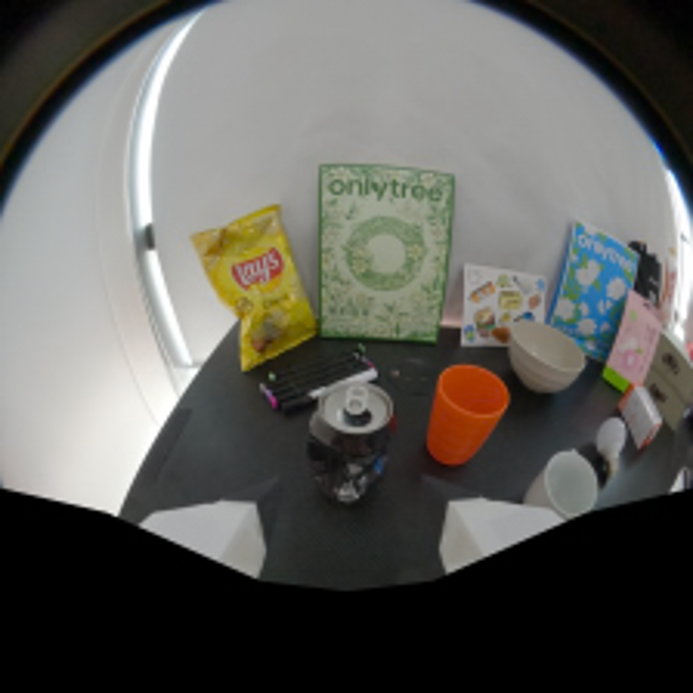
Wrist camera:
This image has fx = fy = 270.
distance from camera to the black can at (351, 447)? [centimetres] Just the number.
17.6

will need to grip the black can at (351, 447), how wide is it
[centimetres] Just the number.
5.9

